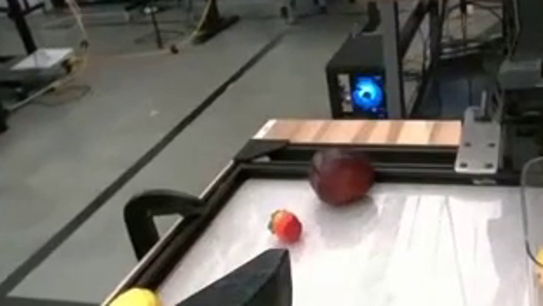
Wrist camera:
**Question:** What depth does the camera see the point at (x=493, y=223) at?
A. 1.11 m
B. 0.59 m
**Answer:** B

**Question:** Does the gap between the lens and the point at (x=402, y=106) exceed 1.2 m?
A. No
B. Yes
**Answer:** B

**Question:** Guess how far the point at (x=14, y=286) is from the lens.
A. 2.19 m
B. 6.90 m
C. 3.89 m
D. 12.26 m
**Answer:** A

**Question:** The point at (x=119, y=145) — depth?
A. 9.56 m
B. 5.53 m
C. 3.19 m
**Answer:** C

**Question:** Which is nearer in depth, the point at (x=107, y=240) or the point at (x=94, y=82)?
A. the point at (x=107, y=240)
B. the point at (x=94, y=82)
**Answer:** A

